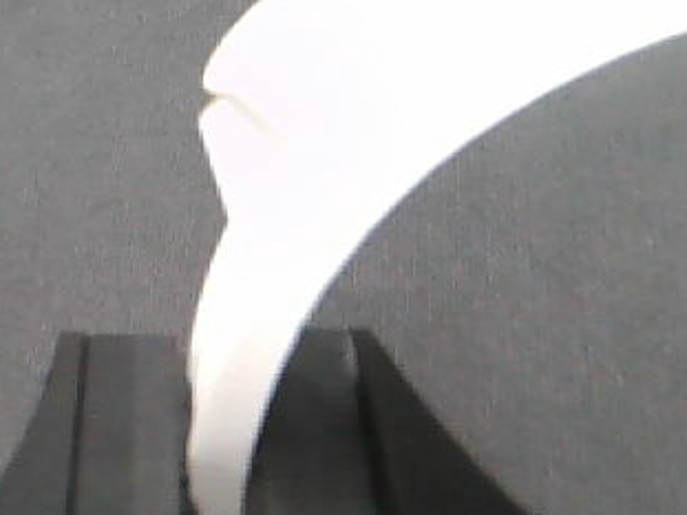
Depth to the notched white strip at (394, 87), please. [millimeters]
~93 mm

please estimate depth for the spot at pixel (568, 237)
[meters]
~0.376 m

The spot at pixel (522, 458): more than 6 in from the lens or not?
Yes

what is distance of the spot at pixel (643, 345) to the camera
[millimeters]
~356 mm

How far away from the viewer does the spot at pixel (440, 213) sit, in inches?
~15.0 in

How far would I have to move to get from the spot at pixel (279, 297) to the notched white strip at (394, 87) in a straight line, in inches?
~0.8 in

